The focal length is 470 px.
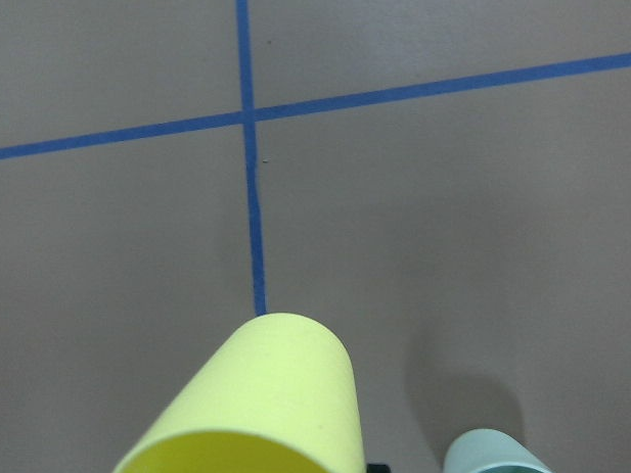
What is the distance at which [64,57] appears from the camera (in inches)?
15.44

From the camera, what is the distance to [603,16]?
1.105 ft

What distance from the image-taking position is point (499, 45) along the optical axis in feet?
1.14

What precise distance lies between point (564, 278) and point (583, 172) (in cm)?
7.8

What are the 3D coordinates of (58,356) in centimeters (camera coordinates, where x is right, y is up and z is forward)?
(-20.8, -9.7, 38.4)

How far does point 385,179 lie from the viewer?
354 mm

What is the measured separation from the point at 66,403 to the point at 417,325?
286mm

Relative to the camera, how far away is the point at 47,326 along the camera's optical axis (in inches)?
15.22

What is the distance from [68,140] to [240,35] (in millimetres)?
166

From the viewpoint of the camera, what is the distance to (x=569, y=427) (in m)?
0.33

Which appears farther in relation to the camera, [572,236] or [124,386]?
[124,386]

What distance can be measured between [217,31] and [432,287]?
261mm

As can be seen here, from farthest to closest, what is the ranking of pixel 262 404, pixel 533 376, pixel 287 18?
pixel 287 18, pixel 533 376, pixel 262 404

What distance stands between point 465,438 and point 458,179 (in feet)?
0.60

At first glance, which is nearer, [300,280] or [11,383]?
[300,280]

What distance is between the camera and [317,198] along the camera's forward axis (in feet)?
1.18

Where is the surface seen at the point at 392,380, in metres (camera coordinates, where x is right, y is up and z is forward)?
(0.057, -0.106, 0.348)

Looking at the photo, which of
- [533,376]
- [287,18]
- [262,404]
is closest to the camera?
[262,404]

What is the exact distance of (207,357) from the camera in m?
0.37

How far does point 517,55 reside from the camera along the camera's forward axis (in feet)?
1.13

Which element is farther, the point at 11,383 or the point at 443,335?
the point at 11,383

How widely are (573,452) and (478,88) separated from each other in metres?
0.27

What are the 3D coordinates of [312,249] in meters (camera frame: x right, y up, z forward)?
(-0.002, -0.010, 0.360)
